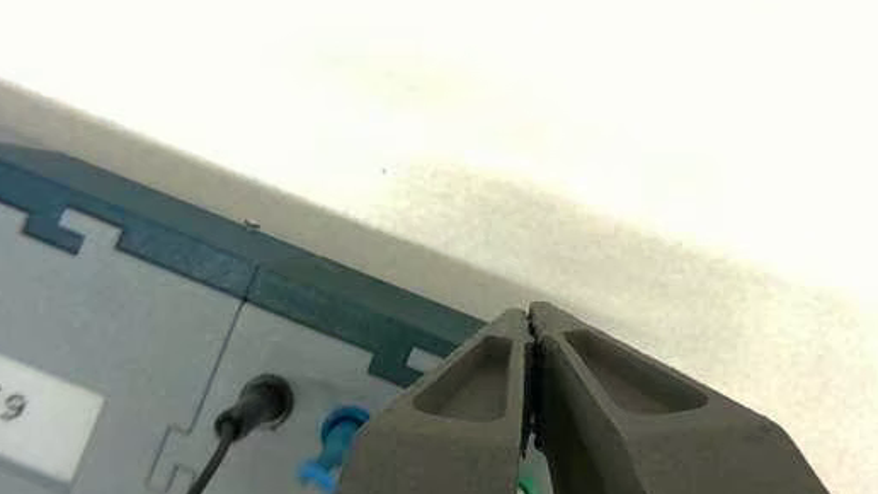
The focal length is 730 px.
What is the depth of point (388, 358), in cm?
19.3
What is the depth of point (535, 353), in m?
0.121
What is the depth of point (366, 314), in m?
0.194
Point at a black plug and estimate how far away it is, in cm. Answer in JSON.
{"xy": [264, 404], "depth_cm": 18.6}
